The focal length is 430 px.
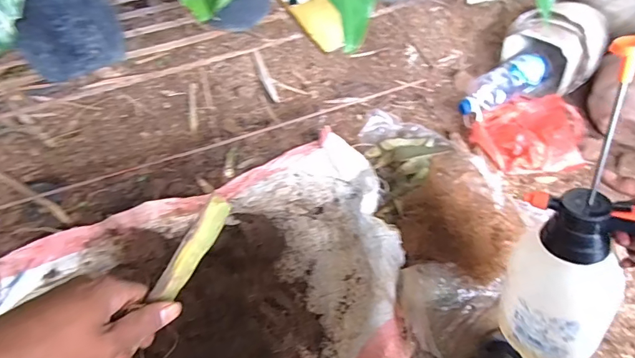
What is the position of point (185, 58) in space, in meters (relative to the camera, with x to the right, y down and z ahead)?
(-0.342, -0.312, 1.124)

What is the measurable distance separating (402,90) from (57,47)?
28.78 inches

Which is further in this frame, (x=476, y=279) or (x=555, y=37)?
(x=555, y=37)

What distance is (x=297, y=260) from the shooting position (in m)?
0.81

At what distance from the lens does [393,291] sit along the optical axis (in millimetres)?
722

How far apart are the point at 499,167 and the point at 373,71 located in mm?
384

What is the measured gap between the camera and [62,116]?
1005mm

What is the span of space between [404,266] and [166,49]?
832 mm

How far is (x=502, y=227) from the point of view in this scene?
77.1 cm

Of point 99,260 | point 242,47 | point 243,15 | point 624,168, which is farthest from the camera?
point 242,47

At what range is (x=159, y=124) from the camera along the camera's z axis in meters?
1.01

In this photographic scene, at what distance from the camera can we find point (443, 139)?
0.97m

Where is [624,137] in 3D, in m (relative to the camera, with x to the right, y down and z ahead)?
(0.659, -0.090, 0.933)

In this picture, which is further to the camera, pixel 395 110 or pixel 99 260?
pixel 395 110

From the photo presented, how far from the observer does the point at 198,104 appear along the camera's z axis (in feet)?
3.38

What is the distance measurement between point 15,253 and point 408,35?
3.344 ft

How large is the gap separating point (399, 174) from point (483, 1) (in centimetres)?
63.7

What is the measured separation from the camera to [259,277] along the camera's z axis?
734mm

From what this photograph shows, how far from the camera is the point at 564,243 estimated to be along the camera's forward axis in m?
0.52

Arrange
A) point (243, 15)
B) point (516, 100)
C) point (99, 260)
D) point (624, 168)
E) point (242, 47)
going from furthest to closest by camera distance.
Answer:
point (242, 47) > point (516, 100) > point (624, 168) > point (99, 260) > point (243, 15)

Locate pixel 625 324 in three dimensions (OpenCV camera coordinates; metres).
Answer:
(0.545, 0.257, 0.770)

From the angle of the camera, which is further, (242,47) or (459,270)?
(242,47)

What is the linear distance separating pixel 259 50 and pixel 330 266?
24.73 inches
